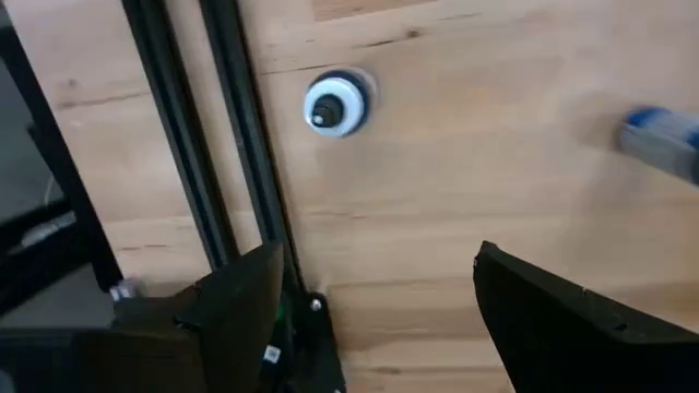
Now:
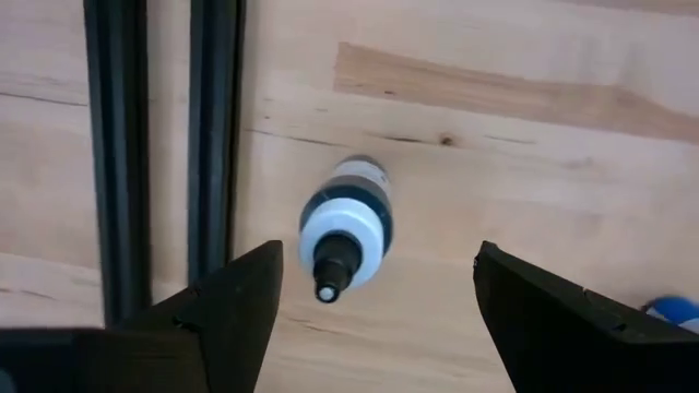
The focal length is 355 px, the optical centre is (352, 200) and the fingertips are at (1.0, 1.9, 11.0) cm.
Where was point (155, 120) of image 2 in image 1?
[196, 88]
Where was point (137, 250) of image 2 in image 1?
[211, 192]
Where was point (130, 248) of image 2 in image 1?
[207, 191]
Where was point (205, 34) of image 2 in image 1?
[211, 8]
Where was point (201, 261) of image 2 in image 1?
[258, 188]
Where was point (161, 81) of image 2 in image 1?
[191, 57]
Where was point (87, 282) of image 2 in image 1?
[186, 227]
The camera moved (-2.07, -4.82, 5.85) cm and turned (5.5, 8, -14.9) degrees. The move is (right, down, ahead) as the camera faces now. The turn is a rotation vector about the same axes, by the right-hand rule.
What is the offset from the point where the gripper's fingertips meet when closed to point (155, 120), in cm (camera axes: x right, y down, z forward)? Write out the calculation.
Same point in image 1: (196, 88)
Lens distortion: small
With the camera's turn undone = (196, 88) rotated by (-5.5, -8, 14.9) degrees = (171, 74)
Disparity in y = 74 − 120 = -46 px
Pixels from centre = 74 − 200 = -126 px
Depth = (focal length × move down − pixels from centre × move ahead) ÷ disparity = (355 × (-4.82) − (-126) × 5.85) ÷ (-46) = (-1711.1 − (-737.1)) ÷ (-46) = -974 ÷ (-46) = 21.2 cm
Right of the camera = (x − centre x) × depth ÷ focal length = (155 − 352) × 21.2 ÷ 355 = -11.8 cm
Down from the camera = (y − centre y) × depth ÷ focal length = (120 − 200) × 21.2 ÷ 355 = -4.8 cm
Offset = (right, down, depth) − fingertips = (-11.8, -4.8, 21.2) − (1.0, 1.9, 11.0) = (-12.8, -6.7, 10.2) cm
Between the fingers? no
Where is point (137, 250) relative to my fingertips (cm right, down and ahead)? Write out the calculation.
Same point in image 1: (211, 192)
Lens distortion: small
With the camera's turn undone = (211, 192) rotated by (-5.5, -8, 14.9) degrees = (154, 181)
Disparity in y = 181 − 250 = -69 px
Pixels from centre = 181 − 200 = -19 px
Depth = (focal length × move down − pixels from centre × move ahead) ÷ disparity = (355 × (-4.82) − (-19) × 5.85) ÷ (-69) = (-1711.1 − (-111.15)) ÷ (-69) = -1599.95 ÷ (-69) = 23.2 cm
Right of the camera ≈ -14.2 cm
Down from the camera ≈ 3.3 cm
Offset = (right, down, depth) − fingertips = (-14.2, 3.3, 23.2) − (1.0, 1.9, 11.0) = (-15.2, 1.4, 12.2) cm
Between the fingers? no
